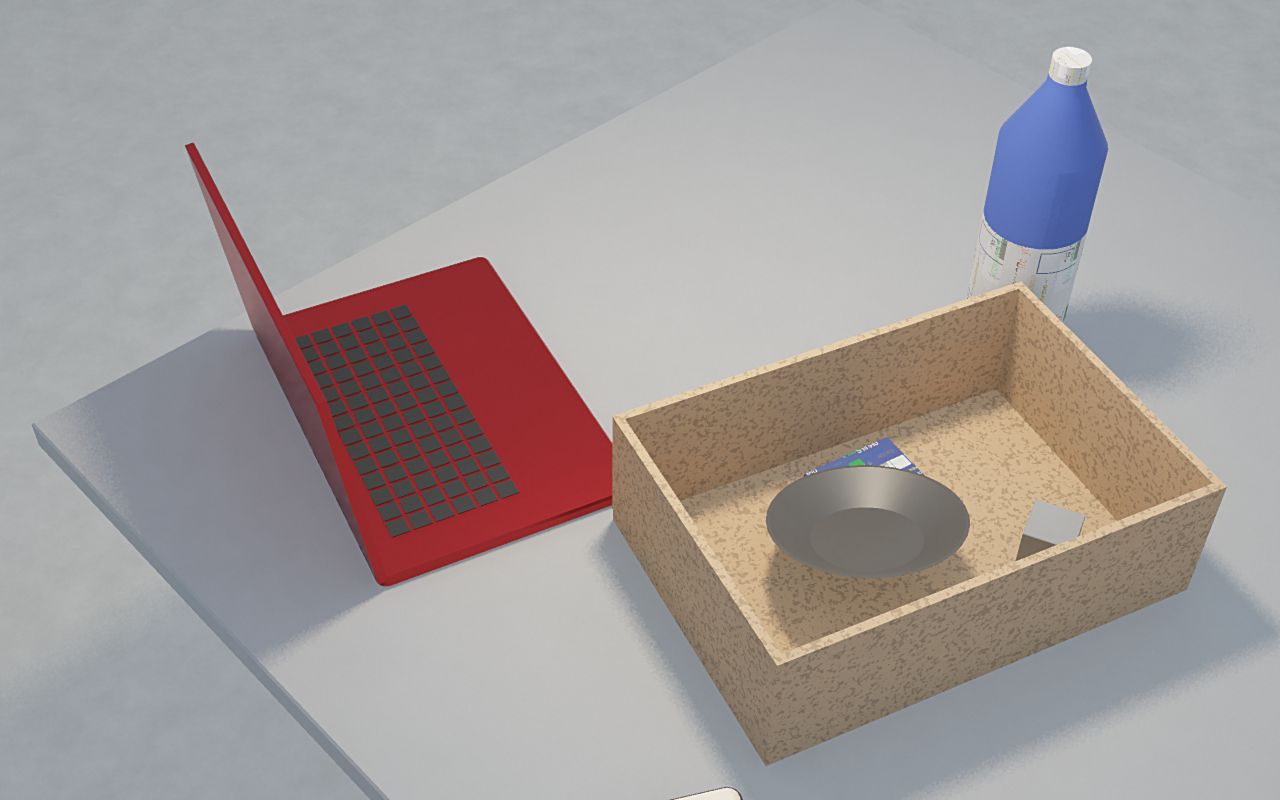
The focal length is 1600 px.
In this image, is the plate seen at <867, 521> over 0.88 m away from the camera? Yep
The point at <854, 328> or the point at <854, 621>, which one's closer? point at <854, 621>
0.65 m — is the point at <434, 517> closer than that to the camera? Nope
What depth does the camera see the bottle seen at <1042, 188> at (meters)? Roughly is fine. 1.3
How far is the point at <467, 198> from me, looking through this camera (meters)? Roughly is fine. 1.6
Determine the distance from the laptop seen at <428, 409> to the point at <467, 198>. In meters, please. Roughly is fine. 0.3
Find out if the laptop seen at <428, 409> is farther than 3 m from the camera Nope
